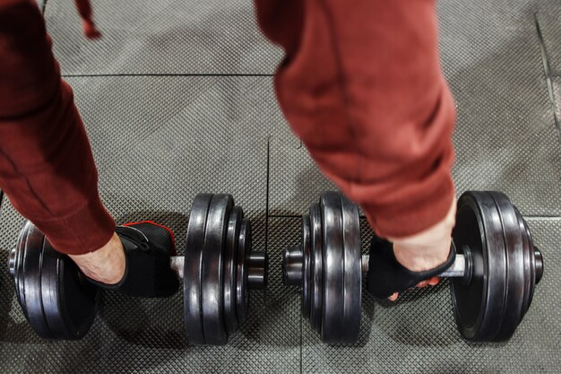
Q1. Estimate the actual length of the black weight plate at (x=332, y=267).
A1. Taking its longest dimension, the black weight plate at (x=332, y=267) measures about 8.6 inches.

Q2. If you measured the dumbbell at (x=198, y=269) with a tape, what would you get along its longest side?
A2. The longest measurement of the dumbbell at (x=198, y=269) is around 15.1 inches.

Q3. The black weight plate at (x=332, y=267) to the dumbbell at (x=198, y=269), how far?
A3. The black weight plate at (x=332, y=267) and the dumbbell at (x=198, y=269) sit about 7.7 inches from each other.

